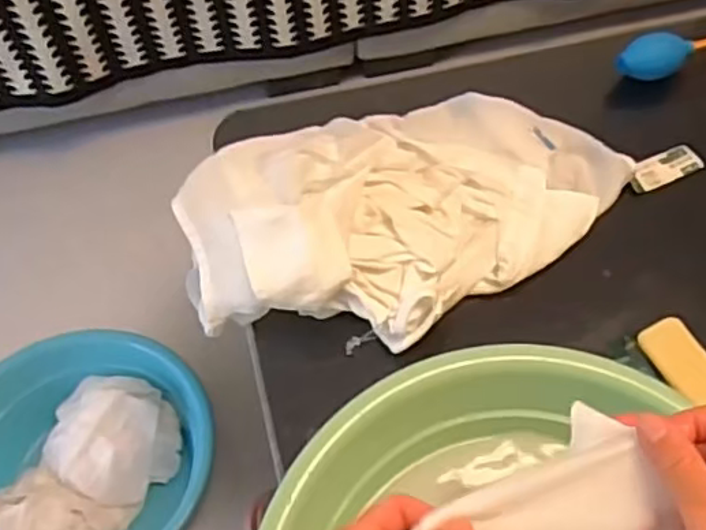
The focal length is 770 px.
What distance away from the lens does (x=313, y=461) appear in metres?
0.500

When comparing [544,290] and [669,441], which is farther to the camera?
[544,290]

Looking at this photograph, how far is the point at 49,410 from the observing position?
1.057 meters

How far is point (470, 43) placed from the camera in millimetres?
1387

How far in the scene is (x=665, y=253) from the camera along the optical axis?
73.4 cm

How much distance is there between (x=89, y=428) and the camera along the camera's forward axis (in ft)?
3.315

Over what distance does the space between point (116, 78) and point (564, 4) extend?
30.79 inches

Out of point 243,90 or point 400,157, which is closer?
point 400,157

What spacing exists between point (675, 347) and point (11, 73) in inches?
41.29

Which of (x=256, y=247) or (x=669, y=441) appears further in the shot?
(x=256, y=247)

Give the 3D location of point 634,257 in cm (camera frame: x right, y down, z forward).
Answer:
(27.2, -0.7, 72.6)

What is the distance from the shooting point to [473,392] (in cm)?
52.9

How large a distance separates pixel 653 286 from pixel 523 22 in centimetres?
80.0

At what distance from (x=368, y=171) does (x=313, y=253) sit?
106 mm

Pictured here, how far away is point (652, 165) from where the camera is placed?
0.777m

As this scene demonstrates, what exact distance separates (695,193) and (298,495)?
0.519 meters

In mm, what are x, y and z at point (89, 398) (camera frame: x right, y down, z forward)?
(-347, 176, 1032)

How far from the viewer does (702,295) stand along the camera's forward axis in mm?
710

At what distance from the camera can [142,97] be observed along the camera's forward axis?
4.509ft

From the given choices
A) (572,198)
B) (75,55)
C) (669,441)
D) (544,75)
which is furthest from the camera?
(75,55)

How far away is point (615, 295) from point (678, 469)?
0.376 meters

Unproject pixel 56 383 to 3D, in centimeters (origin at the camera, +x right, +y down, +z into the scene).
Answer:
(-39.8, 16.0, 105.7)

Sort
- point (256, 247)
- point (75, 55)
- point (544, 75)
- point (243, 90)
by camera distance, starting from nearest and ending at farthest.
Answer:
point (256, 247) < point (544, 75) < point (75, 55) < point (243, 90)
